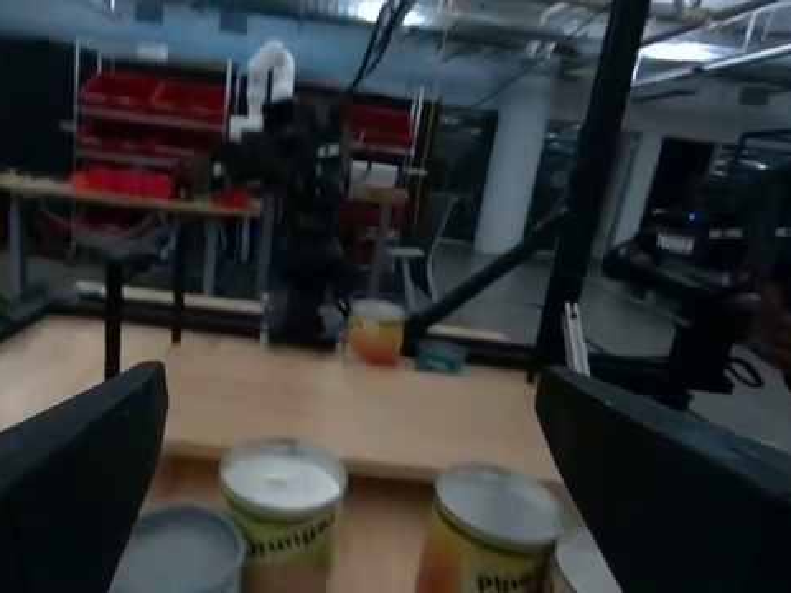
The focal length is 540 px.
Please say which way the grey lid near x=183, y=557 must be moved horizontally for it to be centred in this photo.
right
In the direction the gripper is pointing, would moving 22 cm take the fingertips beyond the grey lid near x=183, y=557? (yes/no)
yes
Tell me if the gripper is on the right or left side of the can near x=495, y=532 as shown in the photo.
left
